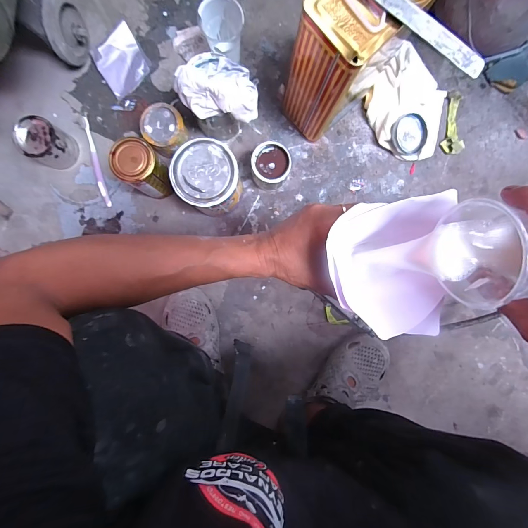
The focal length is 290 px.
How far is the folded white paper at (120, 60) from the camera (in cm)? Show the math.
Opposite edges: (107, 38), (138, 86)
Physical span across the line of sight ~ 11.2 cm
Span in pixels = sqrt((138 - 107)**2 + (86 - 38)**2) = 57 px
Distance from the camera = focal length * physical span / span in pixels = 290 * 11.2 / 57 = 57.0 cm
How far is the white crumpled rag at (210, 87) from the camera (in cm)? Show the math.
Opposite edges: (173, 87), (256, 87)
Physical span across the line of sight ~ 13.1 cm
Span in pixels = 256 - 173 = 83 px
Distance from the camera = focal length * physical span / span in pixels = 290 * 13.1 / 83 = 45.8 cm
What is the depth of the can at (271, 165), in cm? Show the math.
Opposite edges: (271, 141), (271, 190)
Physical span across the line of sight ~ 9.4 cm
Span in pixels = 190 - 141 = 49 px
Distance from the camera = focal length * physical span / span in pixels = 290 * 9.4 / 49 = 55.6 cm
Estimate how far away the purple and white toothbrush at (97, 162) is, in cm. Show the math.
Opposite edges: (82, 115), (108, 207)
Physical span across the line of sight ~ 18.7 cm
Span in pixels = sqrt((108 - 82)**2 + (207 - 115)**2) = 96 px
Distance from the camera = focal length * physical span / span in pixels = 290 * 18.7 / 96 = 56.5 cm
